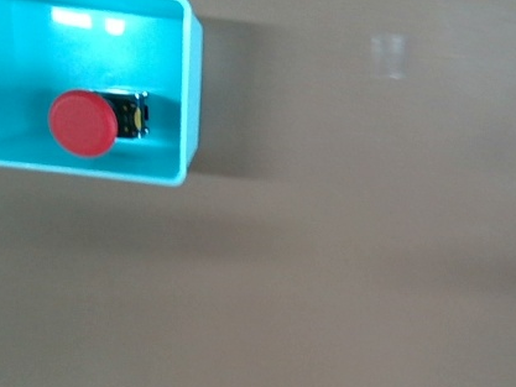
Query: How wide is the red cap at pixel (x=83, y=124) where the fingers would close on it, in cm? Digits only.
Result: 3.8
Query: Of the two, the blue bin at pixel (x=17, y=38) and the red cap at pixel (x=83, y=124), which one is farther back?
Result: blue bin
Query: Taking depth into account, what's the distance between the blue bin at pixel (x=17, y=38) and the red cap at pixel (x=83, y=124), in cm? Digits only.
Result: 11.6
